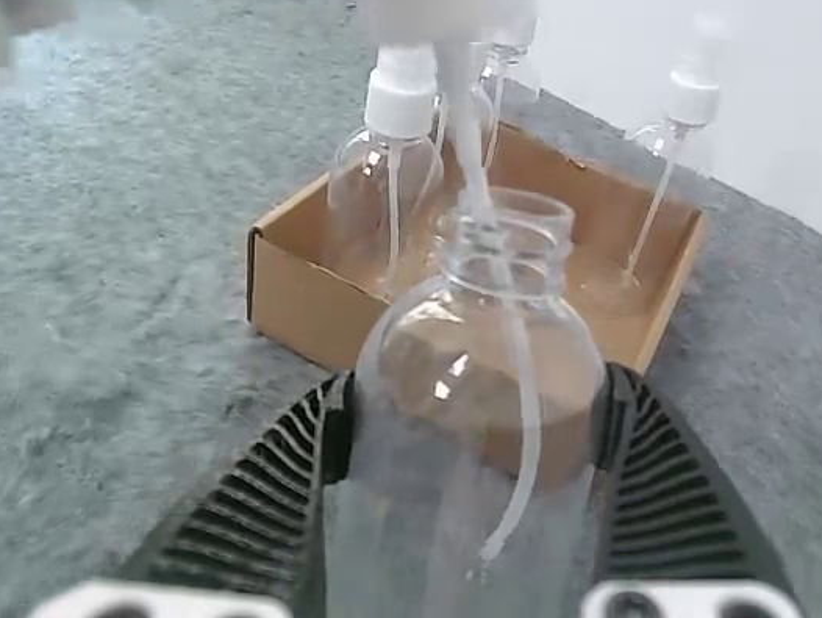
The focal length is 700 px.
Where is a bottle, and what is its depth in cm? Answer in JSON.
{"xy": [425, 496], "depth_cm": 11.9}
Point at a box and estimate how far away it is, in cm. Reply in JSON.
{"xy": [303, 305], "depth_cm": 26.2}
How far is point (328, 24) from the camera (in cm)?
52.1
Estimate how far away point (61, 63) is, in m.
0.422
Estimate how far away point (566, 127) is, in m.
0.484
